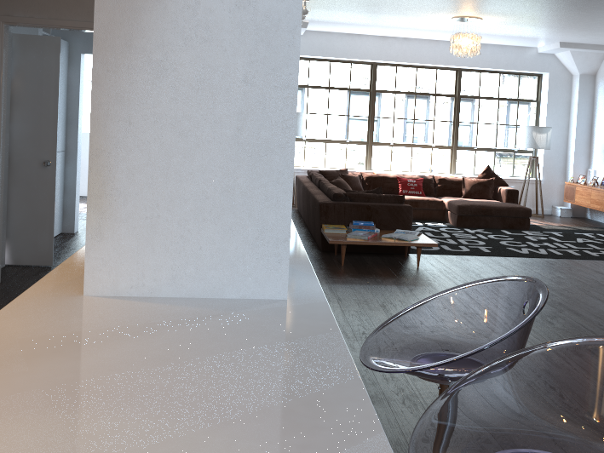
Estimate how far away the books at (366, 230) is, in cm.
818.7
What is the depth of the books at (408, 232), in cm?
819.6
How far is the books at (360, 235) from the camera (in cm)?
777.9
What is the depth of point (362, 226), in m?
8.171
